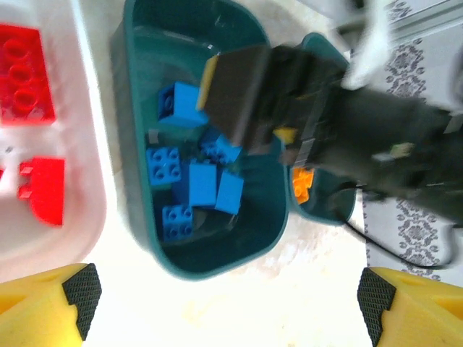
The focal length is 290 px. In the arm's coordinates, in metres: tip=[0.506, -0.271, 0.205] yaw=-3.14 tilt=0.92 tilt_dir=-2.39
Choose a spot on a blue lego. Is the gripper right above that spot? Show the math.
Blue lego: pixel (177, 217)
Spot straight below the gripper: (100, 245)
Error right in the picture ~ 0.082 m
Error up in the picture ~ 0.017 m
Picture right, in the arm's axes = (cos(yaw), sin(yaw)) = (cos(-3.14), sin(-3.14)) = (-1.000, -0.002)
Picture up, in the arm's axes = (-sin(yaw), cos(yaw)) = (0.002, -1.000)
Move = error right * picture right + error up * picture up = 0.082 * (-1.000, -0.002) + 0.017 * (0.002, -1.000) = (-0.082, -0.017) m
Target = tip + move = (0.506, -0.271) + (-0.082, -0.017) = (0.424, -0.288) m
Length of the move = sqrt((-0.082)**2 + (-0.017)**2) = 0.084 m
Lined up (within 0.02 m)? 0.084 >= 0.02, so no
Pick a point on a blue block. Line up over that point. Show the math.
Blue block: pixel (177, 111)
Spot straight below the gripper: (100, 245)
Error right in the picture ~ 0.071 m
Error up in the picture ~ 0.112 m
Picture right, in the arm's axes = (cos(yaw), sin(yaw)) = (cos(-3.14), sin(-3.14)) = (-1.000, -0.002)
Picture up, in the arm's axes = (-sin(yaw), cos(yaw)) = (0.002, -1.000)
Move = error right * picture right + error up * picture up = 0.071 * (-1.000, -0.002) + 0.112 * (0.002, -1.000) = (-0.071, -0.112) m
Target = tip + move = (0.506, -0.271) + (-0.071, -0.112) = (0.435, -0.383) m
Length of the move = sqrt((-0.071)**2 + (-0.112)**2) = 0.133 m
Lined up before the move (within 0.02 m)? 0.133 >= 0.02, so no
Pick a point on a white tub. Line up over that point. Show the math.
White tub: pixel (34, 247)
Spot straight below the gripper: (100, 245)
Error right in the picture ~ -0.024 m
Error up in the picture ~ -0.006 m
Picture right, in the arm's axes = (cos(yaw), sin(yaw)) = (cos(-3.14), sin(-3.14)) = (-1.000, -0.002)
Picture up, in the arm's axes = (-sin(yaw), cos(yaw)) = (0.002, -1.000)
Move = error right * picture right + error up * picture up = -0.024 * (-1.000, -0.002) + (-0.006) * (0.002, -1.000) = (0.024, 0.006) m
Target = tip + move = (0.506, -0.271) + (0.024, 0.006) = (0.530, -0.265) m
Length of the move = sqrt(0.024**2 + 0.006**2) = 0.025 m
Lined up before the move (within 0.02 m)? 0.025 >= 0.02, so no
